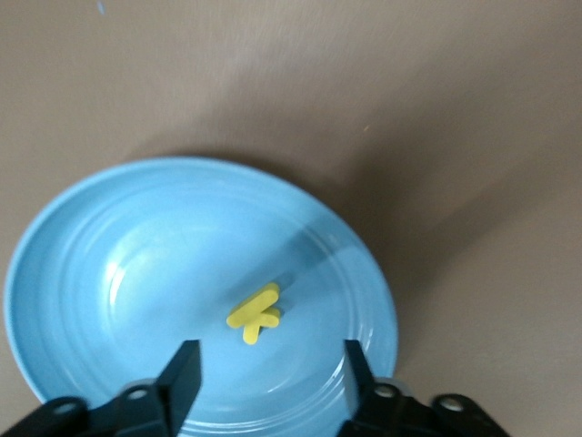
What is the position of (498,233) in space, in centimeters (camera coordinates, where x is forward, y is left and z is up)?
(18.1, -10.6, -0.6)

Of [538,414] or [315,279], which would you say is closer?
[315,279]

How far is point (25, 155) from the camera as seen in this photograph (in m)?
0.172

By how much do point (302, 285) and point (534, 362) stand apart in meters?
0.148

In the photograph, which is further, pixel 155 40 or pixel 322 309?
pixel 322 309

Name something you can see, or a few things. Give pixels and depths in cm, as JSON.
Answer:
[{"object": "blue plate", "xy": [73, 246], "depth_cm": 17.8}]

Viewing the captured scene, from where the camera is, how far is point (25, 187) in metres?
0.178

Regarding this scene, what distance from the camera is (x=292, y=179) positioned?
17.4 centimetres

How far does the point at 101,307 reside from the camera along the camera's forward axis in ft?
0.638

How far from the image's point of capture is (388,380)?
127 millimetres

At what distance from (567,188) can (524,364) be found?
0.349ft

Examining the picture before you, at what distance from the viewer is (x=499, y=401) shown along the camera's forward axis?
0.709 feet

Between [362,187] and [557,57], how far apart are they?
0.332 feet

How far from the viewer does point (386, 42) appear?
154 mm

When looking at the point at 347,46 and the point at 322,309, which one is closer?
the point at 347,46

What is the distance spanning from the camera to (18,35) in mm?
155

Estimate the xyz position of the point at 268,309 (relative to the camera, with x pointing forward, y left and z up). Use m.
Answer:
(0.188, 0.013, -0.047)

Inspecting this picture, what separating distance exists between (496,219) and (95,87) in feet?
0.675
